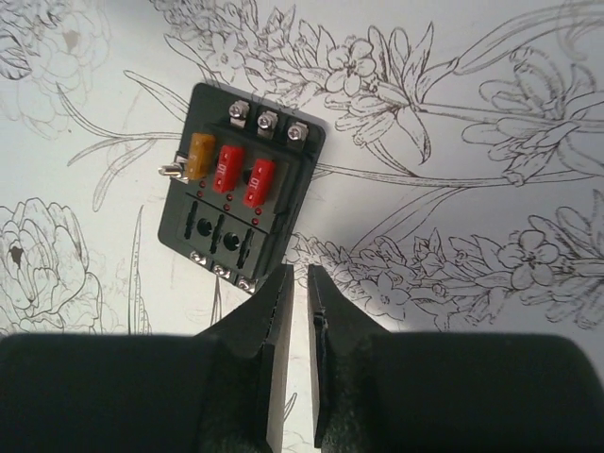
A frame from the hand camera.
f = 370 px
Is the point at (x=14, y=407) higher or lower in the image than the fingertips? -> In the image, the point at (x=14, y=407) appears lower than the fingertips.
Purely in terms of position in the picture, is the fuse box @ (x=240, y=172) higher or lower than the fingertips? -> The fuse box @ (x=240, y=172) is higher in the picture.
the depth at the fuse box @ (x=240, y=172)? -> It's 15.4 cm away.
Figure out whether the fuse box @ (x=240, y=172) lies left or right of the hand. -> That's left.
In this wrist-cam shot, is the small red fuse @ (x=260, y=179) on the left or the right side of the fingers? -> Left, no doubt.
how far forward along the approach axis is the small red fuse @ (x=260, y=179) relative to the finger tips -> Looks like 2.3 cm.
